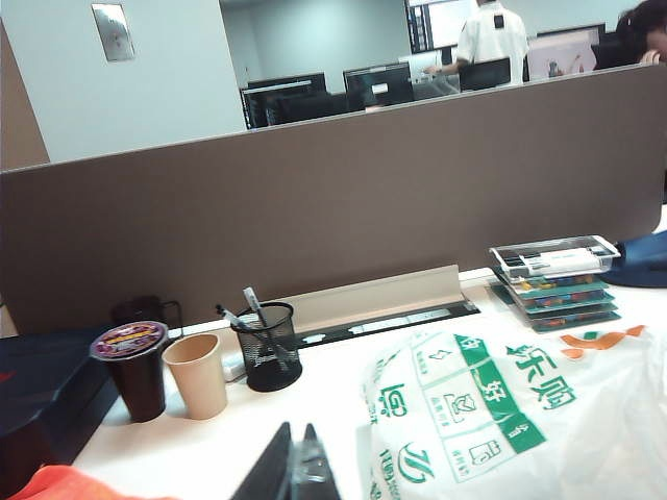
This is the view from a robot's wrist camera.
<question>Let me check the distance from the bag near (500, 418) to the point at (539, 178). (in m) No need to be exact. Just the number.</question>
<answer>0.61</answer>
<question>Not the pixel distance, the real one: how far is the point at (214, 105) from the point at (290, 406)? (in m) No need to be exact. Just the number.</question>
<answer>1.93</answer>
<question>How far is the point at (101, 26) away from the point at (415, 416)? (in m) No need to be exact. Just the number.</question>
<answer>2.12</answer>
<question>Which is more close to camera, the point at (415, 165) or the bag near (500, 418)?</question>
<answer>bag near (500, 418)</answer>
